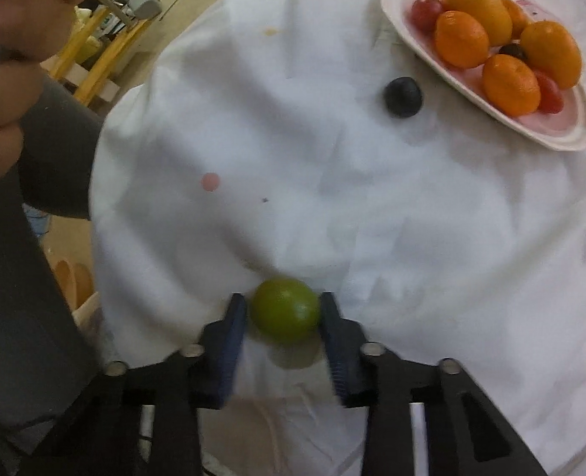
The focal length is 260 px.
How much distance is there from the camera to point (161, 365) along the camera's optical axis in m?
0.072

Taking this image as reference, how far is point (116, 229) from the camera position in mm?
143

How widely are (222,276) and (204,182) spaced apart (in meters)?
0.050

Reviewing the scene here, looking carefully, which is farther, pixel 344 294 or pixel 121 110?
pixel 121 110

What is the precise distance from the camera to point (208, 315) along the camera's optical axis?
0.125 metres

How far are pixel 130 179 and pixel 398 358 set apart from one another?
0.173 meters

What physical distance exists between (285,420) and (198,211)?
0.387ft

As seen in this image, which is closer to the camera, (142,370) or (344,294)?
(142,370)

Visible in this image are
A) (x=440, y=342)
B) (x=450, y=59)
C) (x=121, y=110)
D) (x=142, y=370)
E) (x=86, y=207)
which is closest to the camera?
(x=142, y=370)

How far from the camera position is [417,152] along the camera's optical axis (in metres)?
0.128

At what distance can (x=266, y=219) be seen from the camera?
127mm

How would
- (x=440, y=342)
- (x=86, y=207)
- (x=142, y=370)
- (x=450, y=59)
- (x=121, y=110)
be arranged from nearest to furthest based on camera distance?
1. (x=142, y=370)
2. (x=440, y=342)
3. (x=450, y=59)
4. (x=121, y=110)
5. (x=86, y=207)

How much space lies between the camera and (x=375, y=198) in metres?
0.127

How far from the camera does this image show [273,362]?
0.116 metres

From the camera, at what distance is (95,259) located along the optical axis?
0.475 feet

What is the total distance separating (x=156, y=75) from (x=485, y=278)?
0.816ft

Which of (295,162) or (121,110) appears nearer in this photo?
(295,162)

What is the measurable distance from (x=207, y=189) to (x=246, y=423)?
12.9 centimetres

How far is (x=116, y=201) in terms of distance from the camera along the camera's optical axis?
0.145 meters

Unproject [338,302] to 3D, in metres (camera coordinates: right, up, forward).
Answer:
(0.022, -0.031, 0.123)

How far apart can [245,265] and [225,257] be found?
11mm

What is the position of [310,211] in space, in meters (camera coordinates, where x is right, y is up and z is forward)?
(0.008, 0.013, 0.128)

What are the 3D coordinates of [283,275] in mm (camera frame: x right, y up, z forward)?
(-4, -18, 124)
